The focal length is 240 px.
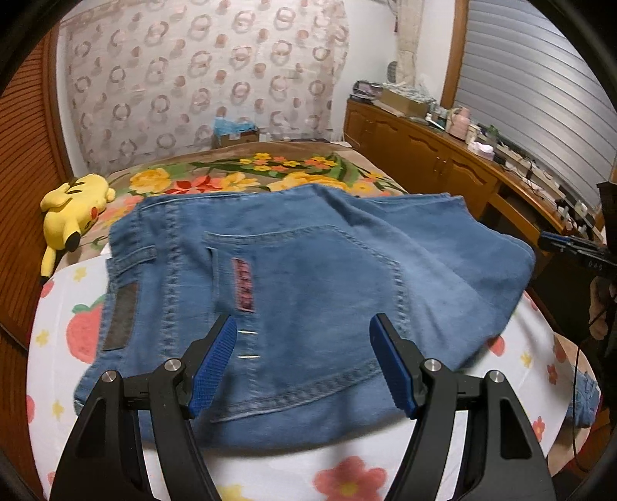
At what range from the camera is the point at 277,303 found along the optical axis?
0.578 ft

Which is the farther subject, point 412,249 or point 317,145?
point 317,145

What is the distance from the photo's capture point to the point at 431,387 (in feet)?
0.203

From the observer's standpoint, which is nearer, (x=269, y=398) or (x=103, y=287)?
(x=269, y=398)

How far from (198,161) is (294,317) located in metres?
1.126

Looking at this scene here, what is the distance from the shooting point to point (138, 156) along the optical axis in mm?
1418

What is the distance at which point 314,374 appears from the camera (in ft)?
0.454

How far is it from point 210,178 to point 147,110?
109.9 cm

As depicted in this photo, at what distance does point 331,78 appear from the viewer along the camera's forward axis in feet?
5.148

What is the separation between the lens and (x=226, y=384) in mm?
126

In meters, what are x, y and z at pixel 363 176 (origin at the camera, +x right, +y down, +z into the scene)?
(0.290, -0.395, 1.057)

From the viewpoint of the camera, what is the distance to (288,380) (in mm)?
135

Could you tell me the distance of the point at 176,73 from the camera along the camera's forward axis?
112.5 cm

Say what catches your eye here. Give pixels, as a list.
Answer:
- yellow plush toy [73, 208]
- white strawberry-print sheet [77, 324]

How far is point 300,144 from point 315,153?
14.7cm

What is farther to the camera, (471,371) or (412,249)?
(412,249)

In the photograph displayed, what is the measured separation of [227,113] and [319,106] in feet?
2.539

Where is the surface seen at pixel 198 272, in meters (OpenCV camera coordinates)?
(-0.083, 0.010, 0.179)
